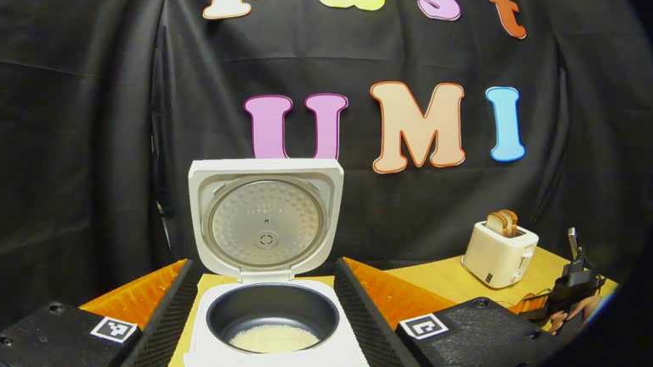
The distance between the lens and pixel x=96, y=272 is 435 millimetres.
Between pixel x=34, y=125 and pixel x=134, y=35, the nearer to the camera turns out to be pixel x=34, y=125.
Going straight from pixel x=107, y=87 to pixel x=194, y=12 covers 475 millimetres.
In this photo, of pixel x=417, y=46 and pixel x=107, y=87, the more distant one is pixel x=417, y=46.
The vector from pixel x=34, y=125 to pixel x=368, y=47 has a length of 893 millimetres.
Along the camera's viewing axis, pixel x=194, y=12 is 673 millimetres out.
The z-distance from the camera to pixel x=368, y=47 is 728 millimetres.
